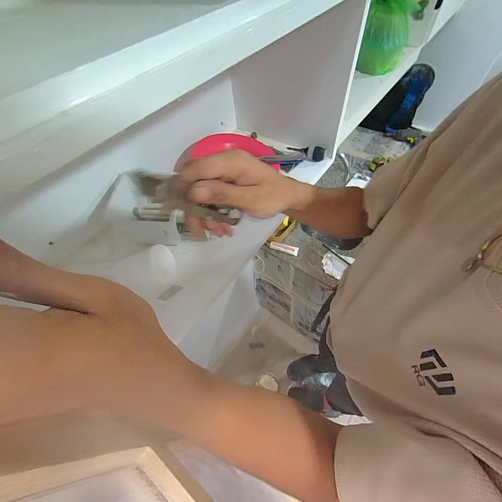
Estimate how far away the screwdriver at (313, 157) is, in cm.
64.4
